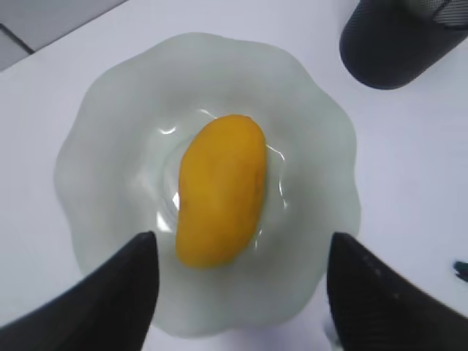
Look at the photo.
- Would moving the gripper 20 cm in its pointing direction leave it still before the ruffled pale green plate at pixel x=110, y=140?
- no
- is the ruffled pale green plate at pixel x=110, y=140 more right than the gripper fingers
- no
